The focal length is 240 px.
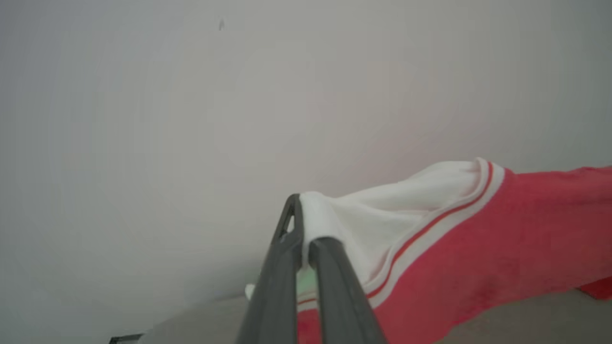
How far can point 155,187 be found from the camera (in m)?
0.36

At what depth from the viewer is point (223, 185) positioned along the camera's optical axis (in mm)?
371

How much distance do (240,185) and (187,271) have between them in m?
0.21

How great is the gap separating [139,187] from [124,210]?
0.05 metres

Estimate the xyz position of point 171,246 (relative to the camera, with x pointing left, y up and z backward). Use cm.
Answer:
(23.1, -14.6, -40.5)

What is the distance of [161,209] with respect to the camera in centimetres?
37.4

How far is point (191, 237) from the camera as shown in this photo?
1.304ft

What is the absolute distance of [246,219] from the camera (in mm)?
387

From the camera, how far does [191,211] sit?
37.8 cm

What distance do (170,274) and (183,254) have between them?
66mm

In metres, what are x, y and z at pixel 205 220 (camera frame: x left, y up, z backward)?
(0.161, -0.095, -0.385)

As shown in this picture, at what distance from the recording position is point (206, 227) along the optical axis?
0.39 metres

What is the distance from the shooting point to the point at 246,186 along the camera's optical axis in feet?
1.23

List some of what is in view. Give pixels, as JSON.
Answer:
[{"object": "plain pale wall", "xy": [191, 120]}, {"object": "garment", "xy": [478, 239]}, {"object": "white sleeve", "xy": [382, 215]}]
